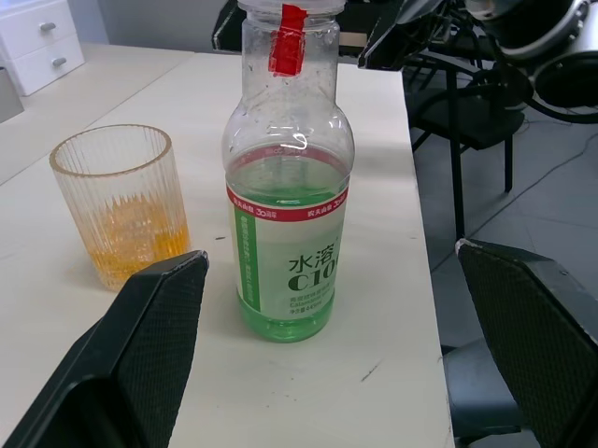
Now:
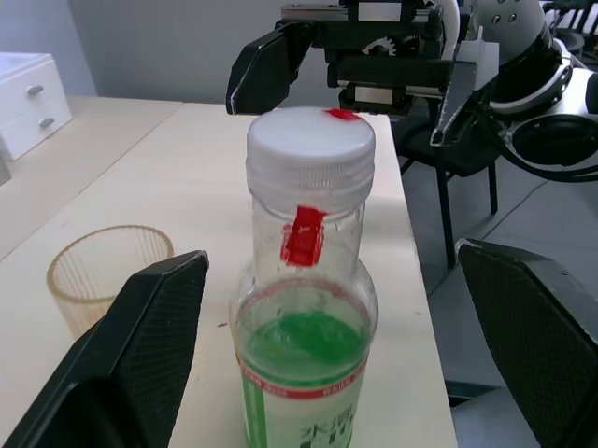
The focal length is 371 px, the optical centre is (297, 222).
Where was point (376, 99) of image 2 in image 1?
out of view
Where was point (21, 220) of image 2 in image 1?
[32, 145]
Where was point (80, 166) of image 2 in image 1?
[91, 102]
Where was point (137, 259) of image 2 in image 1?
[138, 159]
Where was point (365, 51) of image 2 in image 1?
out of view
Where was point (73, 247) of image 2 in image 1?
[76, 139]
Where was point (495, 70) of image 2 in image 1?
out of view
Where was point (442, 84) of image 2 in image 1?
out of view
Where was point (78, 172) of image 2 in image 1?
[88, 107]
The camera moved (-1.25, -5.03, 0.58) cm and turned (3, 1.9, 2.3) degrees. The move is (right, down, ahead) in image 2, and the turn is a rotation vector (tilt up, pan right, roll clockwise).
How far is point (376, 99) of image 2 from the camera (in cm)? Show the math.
In image 1: out of view, so can't triangulate
Depth by eye ≈ 18.8 cm
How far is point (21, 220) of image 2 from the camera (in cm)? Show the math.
In image 1: (32, 145)
Lens distortion: small
With the camera's turn undone = (32, 145) rotated by (-3, -1.9, -2.3) degrees = (13, 174)
Disparity in y = 174 − 220 = -46 px
Pixels from centre = 174 − 222 = -48 px
Depth = (focal length × move down − pixels from centre × move ahead) ÷ disparity = (371 × (-5.03) − (-48) × 0.58) ÷ (-46) = (-1866.13 − (-27.84)) ÷ (-46) = -1838.29 ÷ (-46) = 40.0 cm
